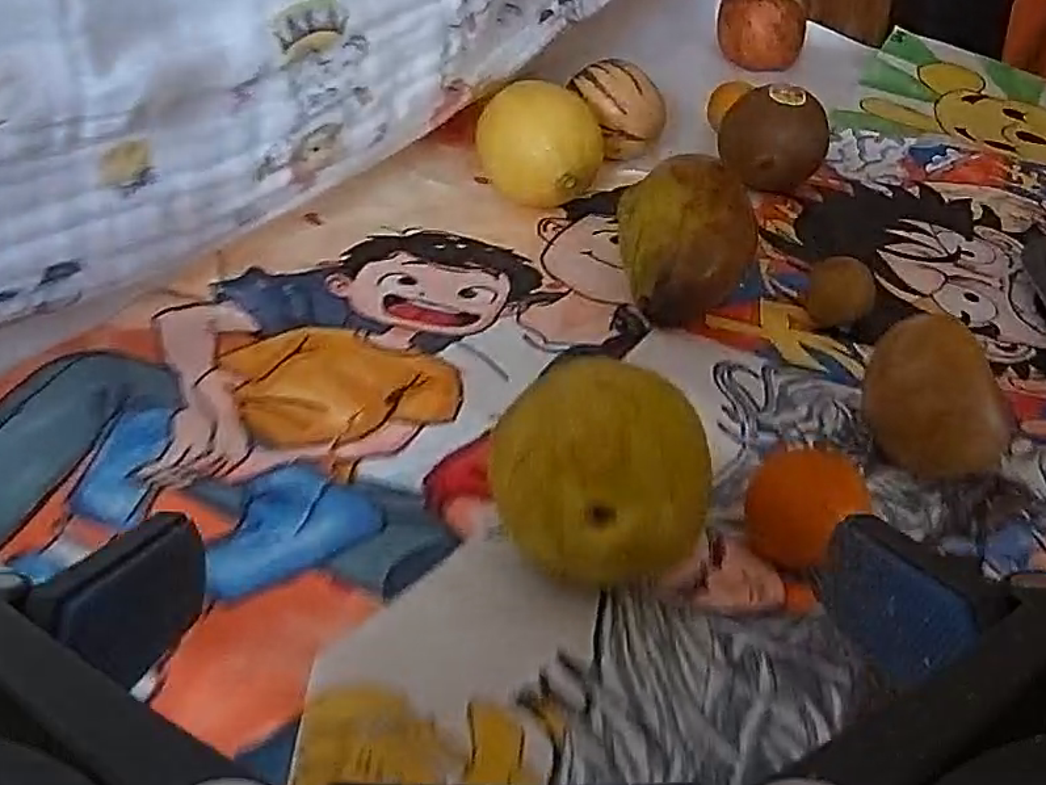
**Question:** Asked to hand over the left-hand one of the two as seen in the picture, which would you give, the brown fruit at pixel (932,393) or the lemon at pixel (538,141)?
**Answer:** the lemon

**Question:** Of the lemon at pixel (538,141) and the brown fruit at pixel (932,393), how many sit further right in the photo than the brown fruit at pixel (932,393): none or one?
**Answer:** none

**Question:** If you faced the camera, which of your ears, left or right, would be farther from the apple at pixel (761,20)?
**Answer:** right

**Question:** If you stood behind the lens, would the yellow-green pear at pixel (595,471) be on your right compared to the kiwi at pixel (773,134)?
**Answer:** no

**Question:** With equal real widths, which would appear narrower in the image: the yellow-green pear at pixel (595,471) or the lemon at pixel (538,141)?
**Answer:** the lemon

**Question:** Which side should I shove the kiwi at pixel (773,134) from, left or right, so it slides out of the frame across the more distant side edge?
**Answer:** right

